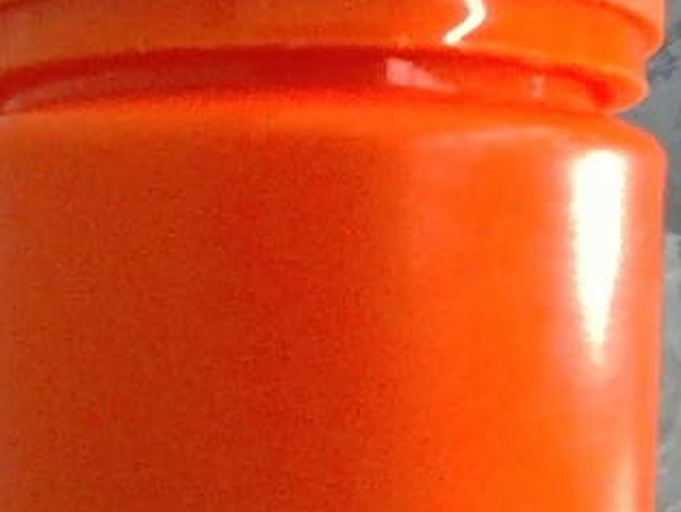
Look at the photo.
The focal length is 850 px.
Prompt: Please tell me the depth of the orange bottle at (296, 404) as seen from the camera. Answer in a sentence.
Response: The camera sees the orange bottle at (296, 404) at a depth of 0.048 meters.

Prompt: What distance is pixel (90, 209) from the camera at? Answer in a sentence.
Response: From where the picture was taken, pixel (90, 209) is about 0.049 meters away.

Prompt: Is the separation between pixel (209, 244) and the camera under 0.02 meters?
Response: no

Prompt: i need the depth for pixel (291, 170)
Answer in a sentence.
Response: Pixel (291, 170) sits 0.047 meters from the camera.

